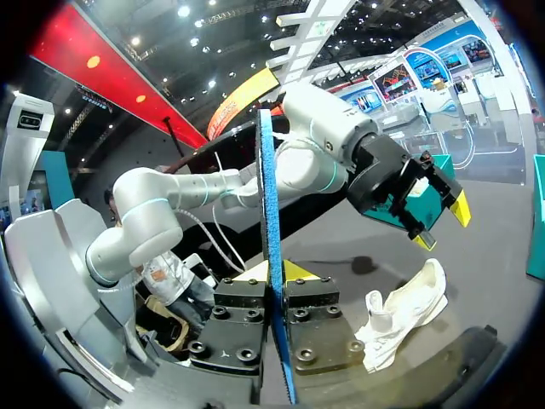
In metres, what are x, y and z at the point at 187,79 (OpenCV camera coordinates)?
(-2.690, -3.544, 4.183)

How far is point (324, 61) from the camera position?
212.28 inches

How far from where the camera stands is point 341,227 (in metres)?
0.785

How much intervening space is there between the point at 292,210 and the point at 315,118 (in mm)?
2550

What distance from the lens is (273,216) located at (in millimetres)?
98

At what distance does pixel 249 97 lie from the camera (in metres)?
5.429

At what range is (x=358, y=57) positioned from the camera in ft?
17.414

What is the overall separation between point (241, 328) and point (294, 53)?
6.892 m

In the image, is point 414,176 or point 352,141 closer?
point 414,176

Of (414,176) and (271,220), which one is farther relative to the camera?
(414,176)

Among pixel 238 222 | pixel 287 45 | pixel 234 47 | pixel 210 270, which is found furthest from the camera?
pixel 287 45

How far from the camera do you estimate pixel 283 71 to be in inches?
214.57

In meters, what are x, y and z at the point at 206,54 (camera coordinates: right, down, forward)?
(-1.970, -4.016, 3.655)

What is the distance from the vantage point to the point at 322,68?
563.0cm

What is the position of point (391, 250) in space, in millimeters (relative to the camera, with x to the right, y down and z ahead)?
(362, 170, 467)

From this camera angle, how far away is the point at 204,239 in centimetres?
261.9

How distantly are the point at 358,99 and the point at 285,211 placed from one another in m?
6.083

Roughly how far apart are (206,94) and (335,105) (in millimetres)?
6351

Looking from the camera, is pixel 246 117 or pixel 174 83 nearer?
pixel 174 83

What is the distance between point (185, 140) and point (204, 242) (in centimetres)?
449.7

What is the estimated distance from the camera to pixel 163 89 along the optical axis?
13.182 feet

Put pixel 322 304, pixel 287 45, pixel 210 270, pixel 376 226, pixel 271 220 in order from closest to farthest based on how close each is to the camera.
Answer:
pixel 322 304
pixel 271 220
pixel 376 226
pixel 210 270
pixel 287 45

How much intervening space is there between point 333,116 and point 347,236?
0.561 metres
